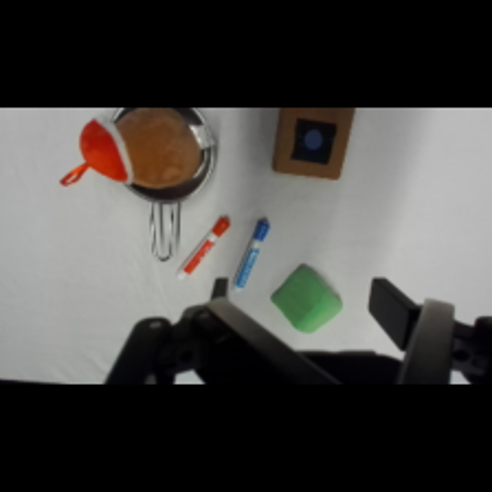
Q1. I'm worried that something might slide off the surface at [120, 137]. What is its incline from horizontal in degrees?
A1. Around 27°

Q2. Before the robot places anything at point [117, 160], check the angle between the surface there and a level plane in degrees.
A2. Around 7°

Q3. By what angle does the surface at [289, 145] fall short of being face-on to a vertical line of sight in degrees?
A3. Around 2°

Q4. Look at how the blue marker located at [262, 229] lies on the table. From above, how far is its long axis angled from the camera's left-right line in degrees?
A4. Around 69°

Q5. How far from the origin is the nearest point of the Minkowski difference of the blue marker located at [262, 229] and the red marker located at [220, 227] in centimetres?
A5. Around 4 cm

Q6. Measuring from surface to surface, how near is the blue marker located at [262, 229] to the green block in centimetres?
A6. Around 5 cm

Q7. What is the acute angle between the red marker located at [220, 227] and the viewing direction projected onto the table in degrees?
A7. Around 35°

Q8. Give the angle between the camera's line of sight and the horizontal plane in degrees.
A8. Around 72°

